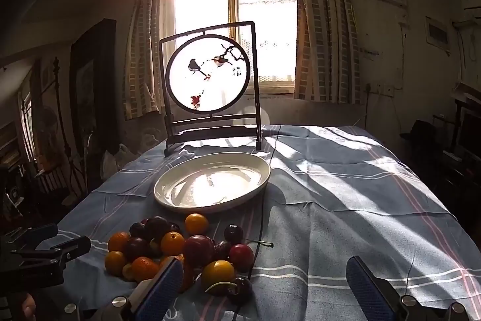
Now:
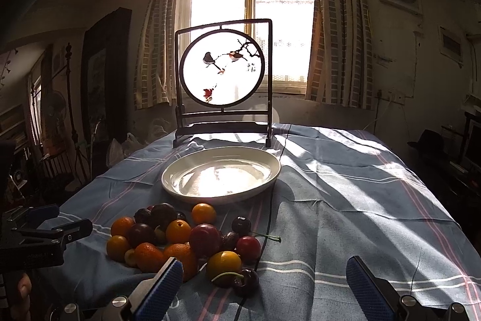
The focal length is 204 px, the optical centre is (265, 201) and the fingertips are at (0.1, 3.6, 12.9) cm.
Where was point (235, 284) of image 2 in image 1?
[229, 293]
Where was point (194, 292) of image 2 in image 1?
[191, 303]
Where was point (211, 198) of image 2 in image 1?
[203, 208]
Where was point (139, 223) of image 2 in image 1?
[134, 238]
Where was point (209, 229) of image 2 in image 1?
[201, 241]
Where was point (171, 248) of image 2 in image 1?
[165, 260]
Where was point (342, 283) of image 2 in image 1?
[335, 285]
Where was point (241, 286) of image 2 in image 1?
[235, 295]
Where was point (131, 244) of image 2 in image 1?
[128, 259]
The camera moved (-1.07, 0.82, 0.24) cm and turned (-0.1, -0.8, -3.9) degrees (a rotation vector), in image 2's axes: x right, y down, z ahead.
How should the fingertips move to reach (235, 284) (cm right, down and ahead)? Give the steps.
In image 1: (229, 293)
Lens distortion: small
With the camera's turn undone = (229, 293) rotated by (0.1, 0.8, 3.9) degrees = (226, 290)
Parallax in x = 226 - 235 = -9 px, too small to triangulate
Estimated depth ≈ 19.3 cm
Right of the camera ≈ -3.1 cm
Down from the camera ≈ 8.5 cm
From the fingertips = (right, down, depth) - fingertips = (-3.1, 8.5, 19.3) - (0.1, 3.6, 12.9) = (-3.2, 4.9, 6.4) cm
If I closed now, would that point be between the fingertips? no
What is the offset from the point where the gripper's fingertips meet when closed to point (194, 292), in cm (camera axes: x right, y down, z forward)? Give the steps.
In image 1: (191, 303)
Lens distortion: too large to triangulate
Estimated depth ≈ 19.1 cm
Right of the camera ≈ -7.5 cm
Down from the camera ≈ 9.7 cm
From the fingertips = (right, down, depth) - fingertips = (-7.5, 9.7, 19.1) - (0.1, 3.6, 12.9) = (-7.6, 6.1, 6.2) cm
If I closed now, would that point be between the fingertips? no
